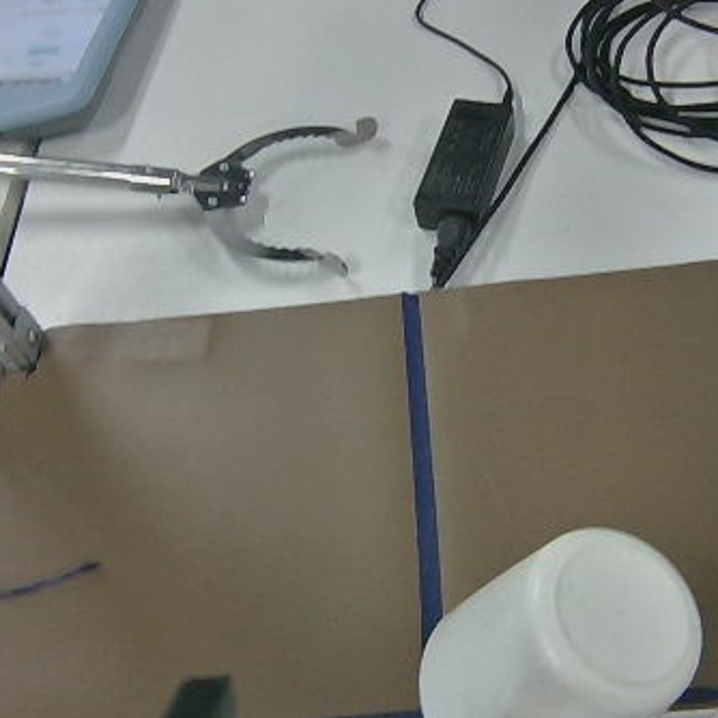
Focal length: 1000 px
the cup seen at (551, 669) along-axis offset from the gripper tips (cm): 12.0
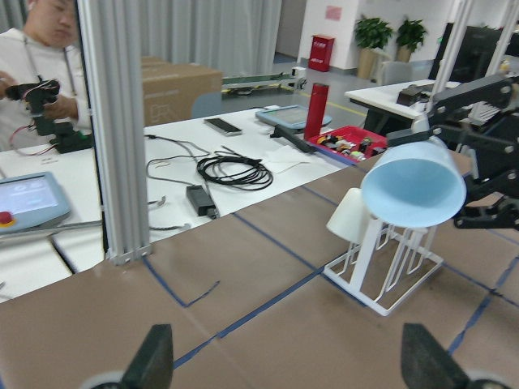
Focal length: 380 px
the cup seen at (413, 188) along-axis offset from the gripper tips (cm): 24.6
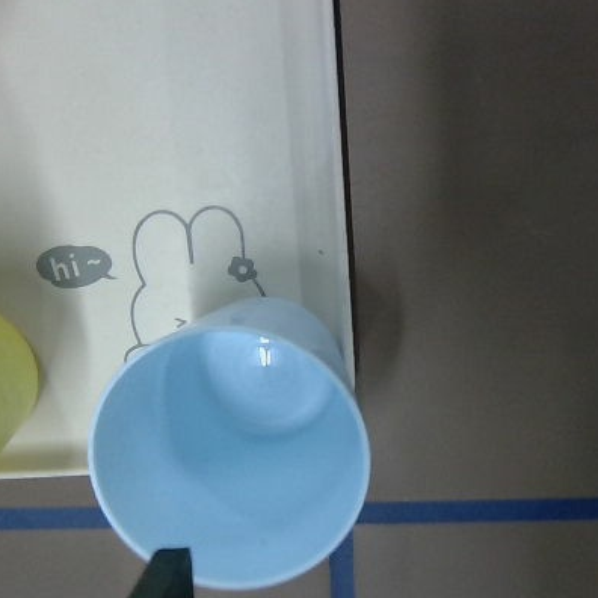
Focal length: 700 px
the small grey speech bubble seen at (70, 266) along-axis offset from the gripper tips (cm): 8.4
